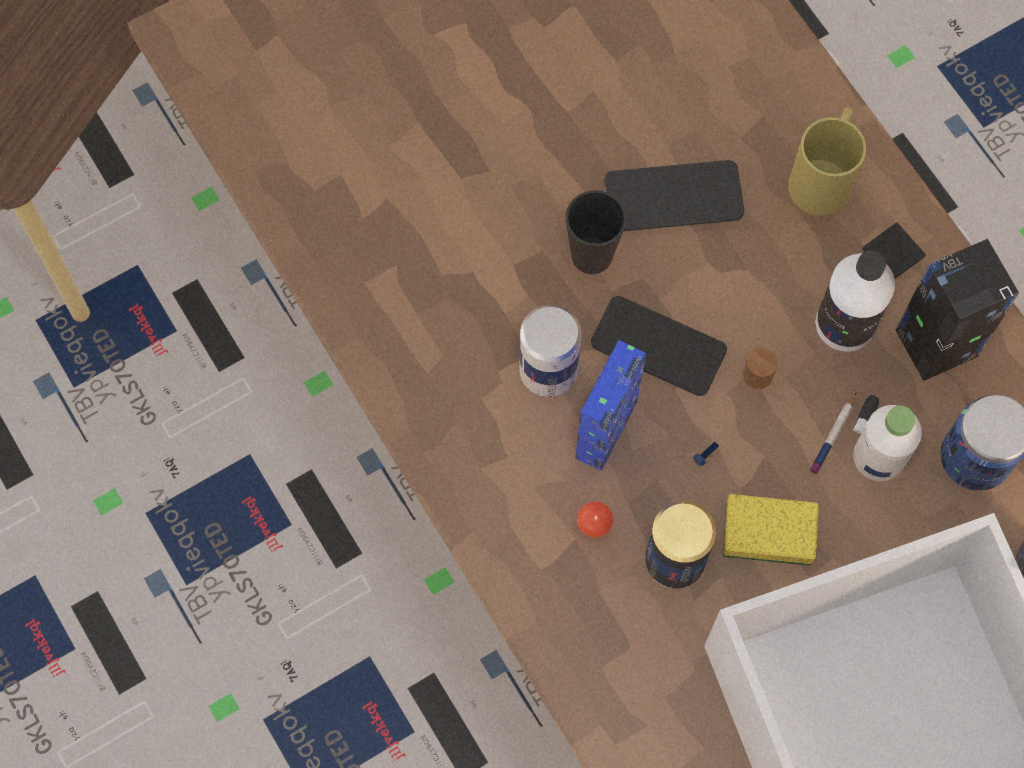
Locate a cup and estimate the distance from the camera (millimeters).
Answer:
[594, 229], 2334 millimeters

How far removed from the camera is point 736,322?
7.618 feet

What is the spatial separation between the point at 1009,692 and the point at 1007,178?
4.232 ft

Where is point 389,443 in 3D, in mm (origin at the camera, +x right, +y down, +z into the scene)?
(-137, 66, 2272)

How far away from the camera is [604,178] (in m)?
2.374

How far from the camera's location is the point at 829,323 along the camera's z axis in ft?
7.432

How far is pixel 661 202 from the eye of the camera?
2.362 metres

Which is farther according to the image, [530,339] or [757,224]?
[757,224]

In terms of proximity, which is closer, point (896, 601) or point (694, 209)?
point (896, 601)

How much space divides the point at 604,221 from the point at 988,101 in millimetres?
1226

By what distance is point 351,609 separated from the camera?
118.75 inches

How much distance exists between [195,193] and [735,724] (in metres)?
1.466

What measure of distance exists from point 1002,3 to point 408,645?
1446 millimetres

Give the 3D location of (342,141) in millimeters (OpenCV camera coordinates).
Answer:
(-200, -286, 2396)

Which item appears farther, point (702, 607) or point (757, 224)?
point (757, 224)

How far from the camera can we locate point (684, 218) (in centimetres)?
235.6

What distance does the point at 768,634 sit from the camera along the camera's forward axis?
219.8cm

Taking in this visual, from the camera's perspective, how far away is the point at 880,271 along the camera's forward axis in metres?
2.153
